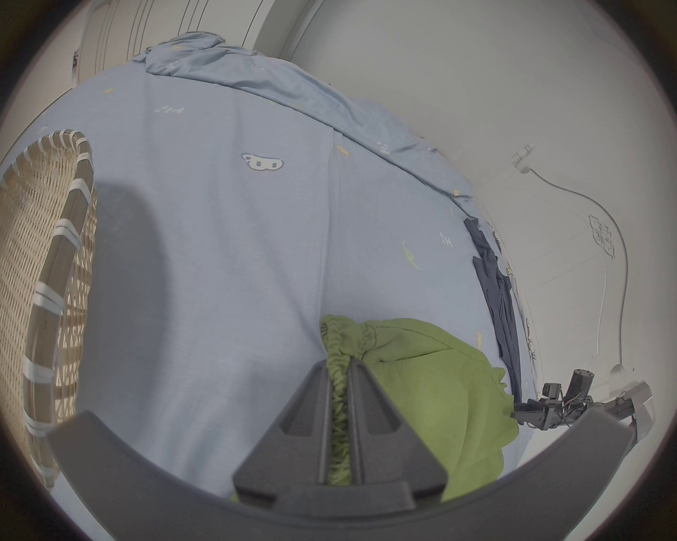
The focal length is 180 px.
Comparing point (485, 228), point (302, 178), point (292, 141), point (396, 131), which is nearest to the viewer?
point (302, 178)

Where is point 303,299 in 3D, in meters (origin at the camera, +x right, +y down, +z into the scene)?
(-0.030, 0.026, 0.157)

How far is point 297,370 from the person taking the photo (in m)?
0.128

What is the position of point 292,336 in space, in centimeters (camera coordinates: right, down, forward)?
(-3.7, 5.3, 13.8)

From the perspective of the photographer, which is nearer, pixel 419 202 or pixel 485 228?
pixel 419 202

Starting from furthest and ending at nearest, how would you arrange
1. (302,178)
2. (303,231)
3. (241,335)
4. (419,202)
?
1. (419,202)
2. (302,178)
3. (303,231)
4. (241,335)

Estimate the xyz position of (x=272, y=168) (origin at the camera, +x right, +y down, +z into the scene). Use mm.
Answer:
(-84, -130, 209)

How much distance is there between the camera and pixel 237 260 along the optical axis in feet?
0.462

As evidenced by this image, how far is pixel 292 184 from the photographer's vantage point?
214 millimetres

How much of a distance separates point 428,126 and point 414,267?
1.505 metres

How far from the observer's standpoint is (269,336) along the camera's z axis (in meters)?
0.130

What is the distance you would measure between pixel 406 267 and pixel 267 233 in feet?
0.629

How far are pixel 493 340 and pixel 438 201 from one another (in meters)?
0.419

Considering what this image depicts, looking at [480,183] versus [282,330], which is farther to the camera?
[480,183]

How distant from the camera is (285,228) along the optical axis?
0.589 feet

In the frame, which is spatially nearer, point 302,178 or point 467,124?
point 302,178

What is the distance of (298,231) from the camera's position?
18.6cm

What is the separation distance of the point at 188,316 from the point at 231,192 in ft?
0.418

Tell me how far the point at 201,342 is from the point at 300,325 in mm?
76

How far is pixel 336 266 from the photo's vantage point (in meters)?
0.192

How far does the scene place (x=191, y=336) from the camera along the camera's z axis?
0.331 feet

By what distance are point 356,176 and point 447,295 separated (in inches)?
10.45

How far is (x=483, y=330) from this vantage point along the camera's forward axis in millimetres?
318
